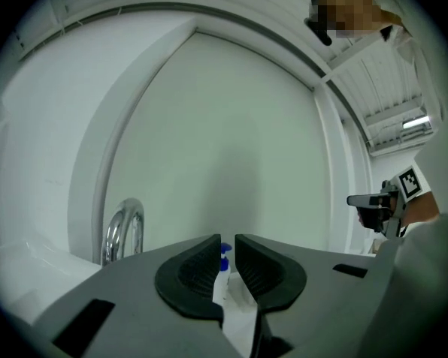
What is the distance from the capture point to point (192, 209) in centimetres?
40.0

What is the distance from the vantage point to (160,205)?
14.31 inches

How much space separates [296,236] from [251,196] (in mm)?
415

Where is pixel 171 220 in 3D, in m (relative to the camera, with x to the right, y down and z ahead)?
(-0.189, 0.150, 0.369)

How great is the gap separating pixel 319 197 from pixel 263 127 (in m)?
0.655

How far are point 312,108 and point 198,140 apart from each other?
1260 millimetres

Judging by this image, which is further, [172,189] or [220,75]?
[220,75]

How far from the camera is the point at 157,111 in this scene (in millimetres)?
400

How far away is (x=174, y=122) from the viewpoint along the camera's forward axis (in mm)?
420

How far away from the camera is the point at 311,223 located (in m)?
0.622

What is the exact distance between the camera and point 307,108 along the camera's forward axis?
842mm

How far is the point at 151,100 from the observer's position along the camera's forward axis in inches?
15.52

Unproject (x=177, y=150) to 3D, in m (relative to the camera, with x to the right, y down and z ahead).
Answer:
(-0.180, -0.110, 0.409)

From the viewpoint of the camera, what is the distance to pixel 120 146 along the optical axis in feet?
1.104

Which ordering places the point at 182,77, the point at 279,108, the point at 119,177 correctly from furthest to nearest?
the point at 279,108 > the point at 182,77 > the point at 119,177

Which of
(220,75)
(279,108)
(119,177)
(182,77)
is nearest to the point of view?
(119,177)

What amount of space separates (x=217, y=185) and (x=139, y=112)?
0.454 meters

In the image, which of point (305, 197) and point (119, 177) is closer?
point (119, 177)

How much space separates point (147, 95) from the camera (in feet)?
1.285

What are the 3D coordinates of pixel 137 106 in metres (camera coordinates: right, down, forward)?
(-0.377, -0.319, 0.372)

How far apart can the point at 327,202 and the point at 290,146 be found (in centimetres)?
59.5

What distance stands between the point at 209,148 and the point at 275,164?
0.358 metres
